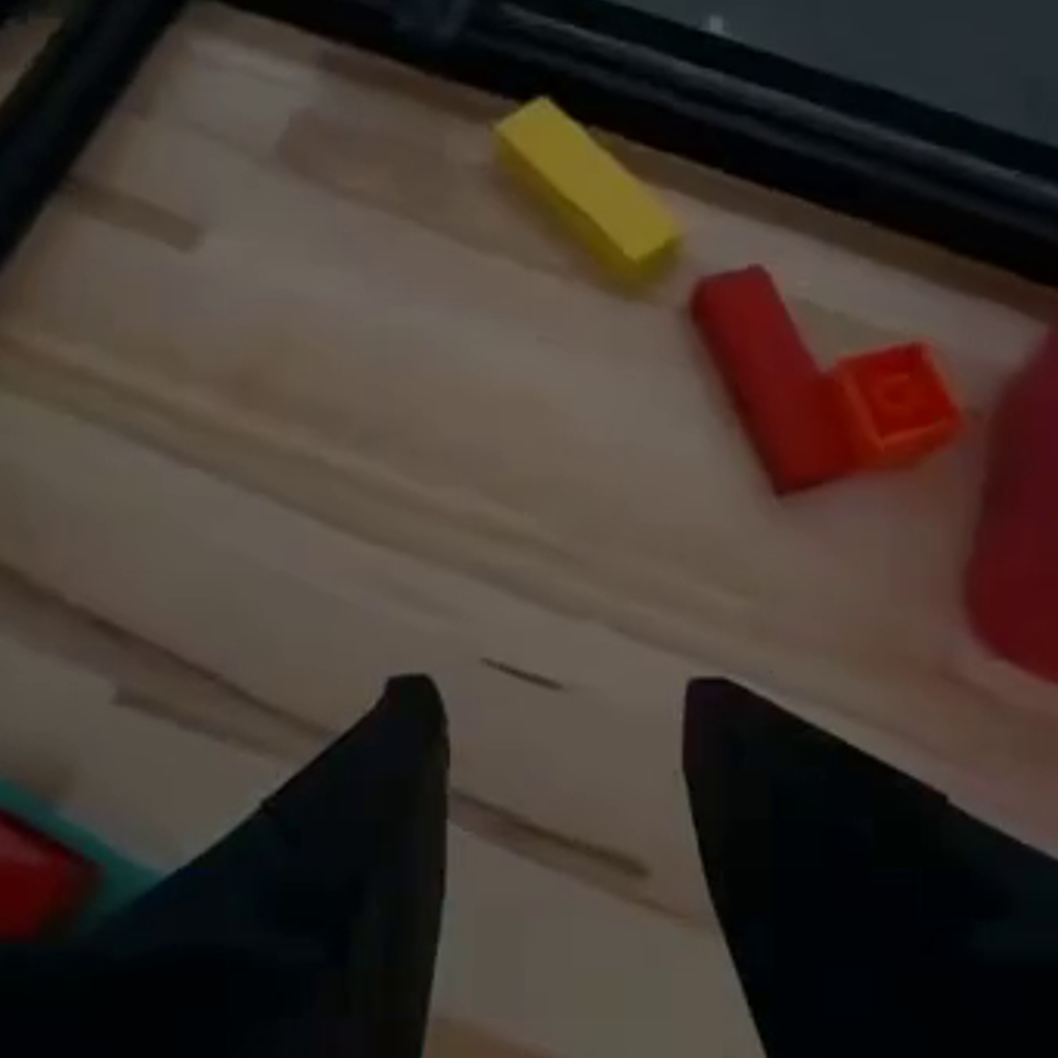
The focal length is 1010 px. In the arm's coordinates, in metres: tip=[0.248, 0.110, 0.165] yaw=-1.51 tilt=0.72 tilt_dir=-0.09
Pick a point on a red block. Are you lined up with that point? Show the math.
Red block: at (755, 370)
Where the gripper would land if lowered straight down: (436, 842)
Offset right in the picture ~ 0.098 m
Offset up in the picture ~ 0.143 m
Picture right, in the arm's axes = (cos(yaw), sin(yaw)) = (cos(-1.51), sin(-1.51)) = (0.061, -0.998)
Picture up, in the arm's axes = (-sin(yaw), cos(yaw)) = (0.998, 0.061)
Move = offset right * picture right + offset up * picture up = 0.098 * (0.061, -0.998) + 0.143 * (0.998, 0.061) = (0.149, -0.089) m
Goal = tip + move = (0.248, 0.110) + (0.149, -0.089) = (0.397, 0.021) m
Distance to move = sqrt(0.149**2 + (-0.089)**2) = 0.174 m
Lined up (within 0.02 m)? 0.174 >= 0.02, so no
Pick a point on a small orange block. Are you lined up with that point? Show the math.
Small orange block: at (895, 395)
Where the gripper would land if lowered straight down: (436, 842)
Offset right in the picture ~ 0.140 m
Offset up in the picture ~ 0.135 m
Picture right, in the arm's axes = (cos(yaw), sin(yaw)) = (cos(-1.51), sin(-1.51)) = (0.061, -0.998)
Picture up, in the arm's axes = (-sin(yaw), cos(yaw)) = (0.998, 0.061)
Move = offset right * picture right + offset up * picture up = 0.140 * (0.061, -0.998) + 0.135 * (0.998, 0.061) = (0.143, -0.131) m
Goal = tip + move = (0.248, 0.110) + (0.143, -0.131) = (0.391, -0.021) m
Distance to move = sqrt(0.143**2 + (-0.131)**2) = 0.194 m
Lined up (within 0.02 m)? 0.194 >= 0.02, so no
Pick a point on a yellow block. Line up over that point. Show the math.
Yellow block: at (591, 190)
Where the gripper would land if lowered straight down: (436, 842)
Offset right in the picture ~ 0.048 m
Offset up in the picture ~ 0.211 m
Picture right, in the arm's axes = (cos(yaw), sin(yaw)) = (cos(-1.51), sin(-1.51)) = (0.061, -0.998)
Picture up, in the arm's axes = (-sin(yaw), cos(yaw)) = (0.998, 0.061)
Move = offset right * picture right + offset up * picture up = 0.048 * (0.061, -0.998) + 0.211 * (0.998, 0.061) = (0.214, -0.035) m
Goal = tip + move = (0.248, 0.110) + (0.214, -0.035) = (0.462, 0.075) m
Distance to move = sqrt(0.214**2 + (-0.035)**2) = 0.217 m
Lined up to begin with (within 0.02 m)? 0.217 >= 0.02, so no
